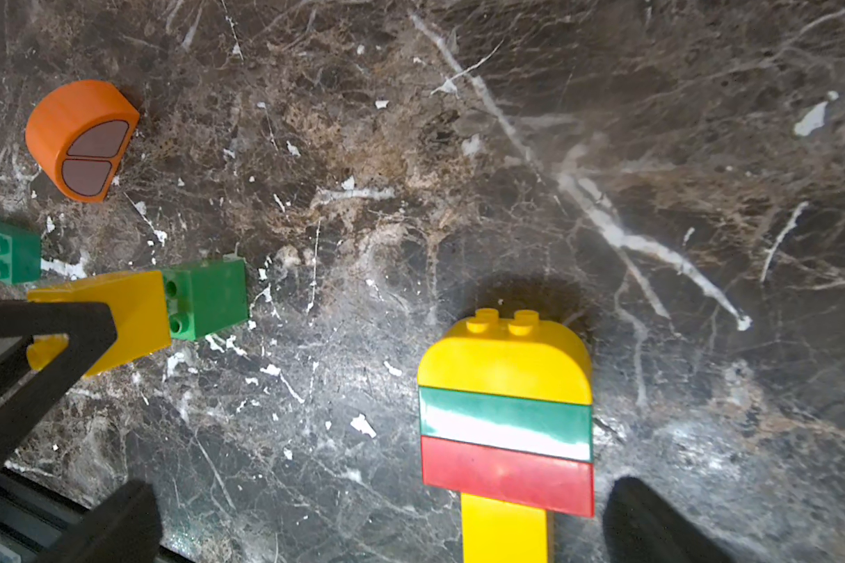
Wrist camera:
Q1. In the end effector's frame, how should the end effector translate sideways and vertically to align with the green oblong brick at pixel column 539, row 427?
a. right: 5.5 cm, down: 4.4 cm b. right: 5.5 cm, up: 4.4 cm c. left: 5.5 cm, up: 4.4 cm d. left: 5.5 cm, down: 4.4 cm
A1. a. right: 5.5 cm, down: 4.4 cm

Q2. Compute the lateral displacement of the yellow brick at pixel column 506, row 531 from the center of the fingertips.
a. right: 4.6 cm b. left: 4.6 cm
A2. a. right: 4.6 cm

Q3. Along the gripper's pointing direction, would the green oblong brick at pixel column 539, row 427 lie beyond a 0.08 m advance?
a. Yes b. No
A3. b. No

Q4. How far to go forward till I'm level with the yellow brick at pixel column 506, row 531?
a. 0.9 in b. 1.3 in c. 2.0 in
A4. c. 2.0 in

